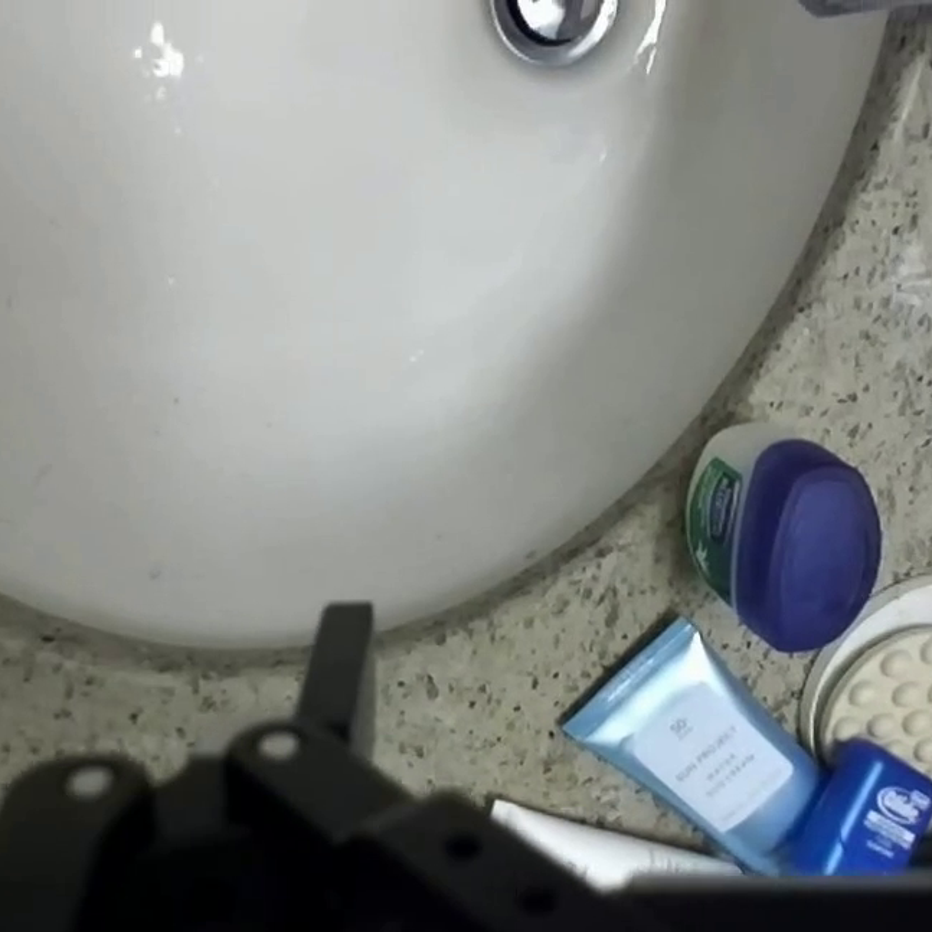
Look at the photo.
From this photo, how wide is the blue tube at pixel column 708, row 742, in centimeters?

4.7 centimeters.

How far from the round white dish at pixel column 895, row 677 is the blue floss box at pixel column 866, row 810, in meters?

0.044 meters.

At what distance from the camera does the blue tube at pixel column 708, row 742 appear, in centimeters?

33.9 centimeters.

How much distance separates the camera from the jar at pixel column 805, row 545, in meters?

0.272 meters.

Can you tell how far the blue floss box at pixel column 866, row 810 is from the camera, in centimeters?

34.2 centimeters.

